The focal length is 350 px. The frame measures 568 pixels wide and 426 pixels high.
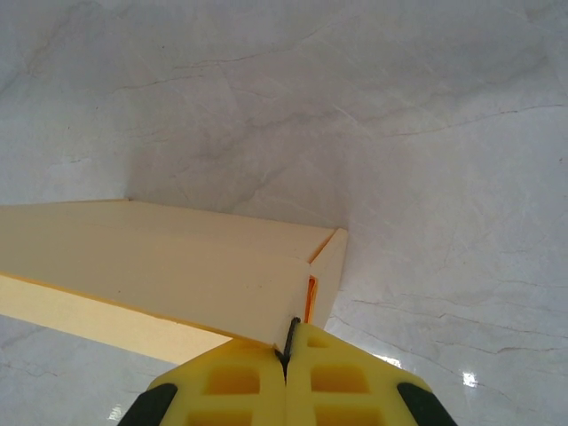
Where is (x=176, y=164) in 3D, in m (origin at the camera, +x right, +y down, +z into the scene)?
(-0.068, -0.032, 0.227)

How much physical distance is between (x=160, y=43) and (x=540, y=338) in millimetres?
277

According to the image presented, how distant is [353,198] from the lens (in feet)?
0.654

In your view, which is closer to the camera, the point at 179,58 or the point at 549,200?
the point at 549,200

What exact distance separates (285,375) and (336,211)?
5.64 inches

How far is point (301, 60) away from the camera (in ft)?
0.642

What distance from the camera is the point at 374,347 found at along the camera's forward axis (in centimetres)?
21.0

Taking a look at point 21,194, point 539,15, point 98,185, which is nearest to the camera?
point 539,15

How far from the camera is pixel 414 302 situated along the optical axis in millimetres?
199

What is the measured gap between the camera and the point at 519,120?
0.563ft

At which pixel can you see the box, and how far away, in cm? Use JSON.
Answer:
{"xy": [177, 266], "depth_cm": 10.3}

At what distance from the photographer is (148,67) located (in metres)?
0.222

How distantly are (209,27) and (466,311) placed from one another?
0.723ft

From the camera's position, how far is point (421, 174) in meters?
0.188

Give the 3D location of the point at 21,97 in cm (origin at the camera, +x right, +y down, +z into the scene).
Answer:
(-18.9, -8.6, 25.2)

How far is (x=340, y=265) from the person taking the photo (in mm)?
193

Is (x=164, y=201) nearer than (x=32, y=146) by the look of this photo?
Yes

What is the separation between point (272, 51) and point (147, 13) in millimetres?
86
